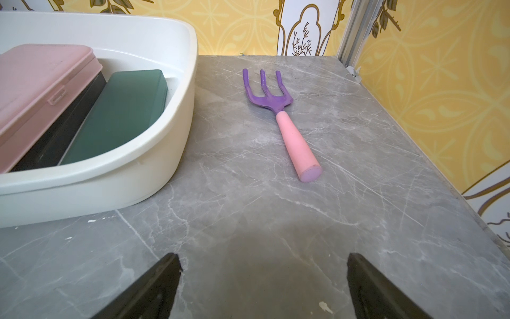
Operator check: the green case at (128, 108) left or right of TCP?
Left

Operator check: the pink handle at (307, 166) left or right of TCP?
Right

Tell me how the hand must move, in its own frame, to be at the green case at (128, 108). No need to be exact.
Left 16 cm, up 4 cm, forward 16 cm

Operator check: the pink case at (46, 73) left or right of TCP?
Left

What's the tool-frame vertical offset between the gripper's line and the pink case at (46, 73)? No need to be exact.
Up 8 cm

